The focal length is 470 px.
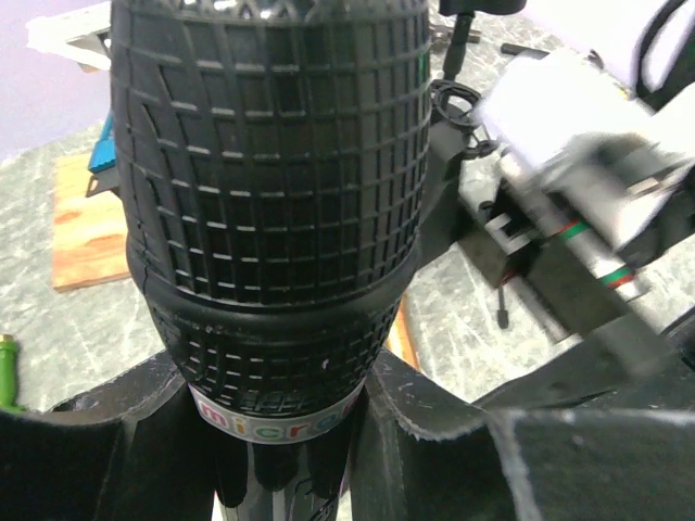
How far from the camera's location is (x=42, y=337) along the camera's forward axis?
0.52 m

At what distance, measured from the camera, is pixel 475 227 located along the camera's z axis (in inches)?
10.49

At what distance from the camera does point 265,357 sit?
7.0 cm

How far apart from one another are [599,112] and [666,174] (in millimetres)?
36

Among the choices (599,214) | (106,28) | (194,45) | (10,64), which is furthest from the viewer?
(10,64)

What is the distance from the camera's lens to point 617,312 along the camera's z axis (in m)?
0.20

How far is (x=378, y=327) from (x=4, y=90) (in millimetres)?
749

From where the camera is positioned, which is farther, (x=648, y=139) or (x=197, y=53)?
(x=648, y=139)

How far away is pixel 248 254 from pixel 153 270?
16mm

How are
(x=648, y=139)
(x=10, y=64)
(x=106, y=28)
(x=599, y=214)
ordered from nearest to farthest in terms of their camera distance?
1. (x=648, y=139)
2. (x=599, y=214)
3. (x=106, y=28)
4. (x=10, y=64)

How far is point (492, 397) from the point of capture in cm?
22.8

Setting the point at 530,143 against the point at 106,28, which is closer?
the point at 530,143

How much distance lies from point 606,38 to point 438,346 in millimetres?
655

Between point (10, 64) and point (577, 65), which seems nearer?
point (577, 65)

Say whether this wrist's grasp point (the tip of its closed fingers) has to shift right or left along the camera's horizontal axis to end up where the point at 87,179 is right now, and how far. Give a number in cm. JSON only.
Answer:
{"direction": "left", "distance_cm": 35.2}

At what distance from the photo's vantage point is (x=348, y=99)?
54 mm

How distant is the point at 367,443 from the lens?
79 mm

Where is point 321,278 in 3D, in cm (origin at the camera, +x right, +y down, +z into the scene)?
(-0.4, 0.2, 6.5)

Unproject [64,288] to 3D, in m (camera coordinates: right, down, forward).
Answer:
(-0.350, 0.034, 0.549)

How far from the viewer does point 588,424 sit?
0.04 metres

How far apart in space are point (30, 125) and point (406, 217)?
779 mm

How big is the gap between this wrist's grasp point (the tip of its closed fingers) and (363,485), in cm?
7.0

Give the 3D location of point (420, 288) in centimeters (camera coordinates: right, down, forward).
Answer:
(8.9, 3.4, 58.7)

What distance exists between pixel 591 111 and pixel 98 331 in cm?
54.5

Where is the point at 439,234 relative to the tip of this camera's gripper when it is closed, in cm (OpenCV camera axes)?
(7.0, -3.3, 12.4)

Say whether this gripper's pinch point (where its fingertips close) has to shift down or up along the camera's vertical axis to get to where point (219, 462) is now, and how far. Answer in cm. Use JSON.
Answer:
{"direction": "down", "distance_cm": 2.6}

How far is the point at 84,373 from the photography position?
50.2 centimetres
